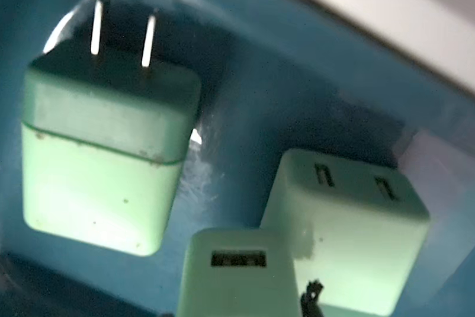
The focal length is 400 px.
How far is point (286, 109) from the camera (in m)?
0.12
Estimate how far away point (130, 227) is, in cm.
10.7
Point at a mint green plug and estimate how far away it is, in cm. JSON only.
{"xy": [107, 110], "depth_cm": 9.5}
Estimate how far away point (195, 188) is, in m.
0.14
